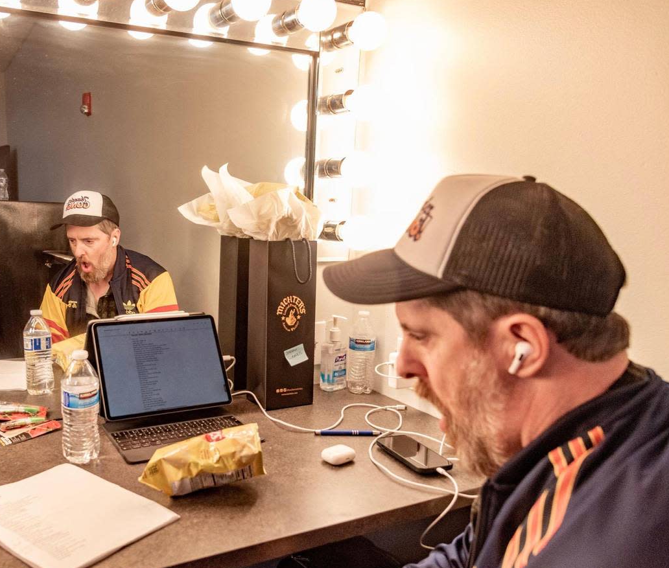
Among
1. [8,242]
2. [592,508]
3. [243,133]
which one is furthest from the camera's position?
[243,133]

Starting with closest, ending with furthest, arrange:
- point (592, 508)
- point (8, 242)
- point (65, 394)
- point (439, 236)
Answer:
point (592, 508) → point (439, 236) → point (65, 394) → point (8, 242)

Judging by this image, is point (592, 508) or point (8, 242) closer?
point (592, 508)

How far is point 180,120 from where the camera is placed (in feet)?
5.01

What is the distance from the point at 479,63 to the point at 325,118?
516 millimetres

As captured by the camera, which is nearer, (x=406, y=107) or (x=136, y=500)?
(x=136, y=500)

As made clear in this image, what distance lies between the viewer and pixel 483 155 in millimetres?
1359

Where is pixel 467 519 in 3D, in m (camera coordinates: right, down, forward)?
(0.32, 0.57, 1.49)

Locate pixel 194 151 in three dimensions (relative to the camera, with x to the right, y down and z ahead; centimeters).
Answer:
(-35, -33, 156)

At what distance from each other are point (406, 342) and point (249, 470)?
0.41 metres

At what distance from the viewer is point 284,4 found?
1615 millimetres

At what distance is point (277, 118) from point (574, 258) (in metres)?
1.17

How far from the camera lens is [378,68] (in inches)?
66.4

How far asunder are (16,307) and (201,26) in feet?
2.68

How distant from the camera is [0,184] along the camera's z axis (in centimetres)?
135

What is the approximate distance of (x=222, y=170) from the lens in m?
1.56

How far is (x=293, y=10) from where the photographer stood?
5.14 ft

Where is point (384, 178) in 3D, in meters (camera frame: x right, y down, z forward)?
(0.13, -0.28, 1.66)

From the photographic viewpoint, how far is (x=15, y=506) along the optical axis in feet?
3.11

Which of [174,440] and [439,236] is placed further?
[174,440]

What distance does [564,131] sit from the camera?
1.17 metres

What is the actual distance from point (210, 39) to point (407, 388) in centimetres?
102

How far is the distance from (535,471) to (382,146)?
115cm
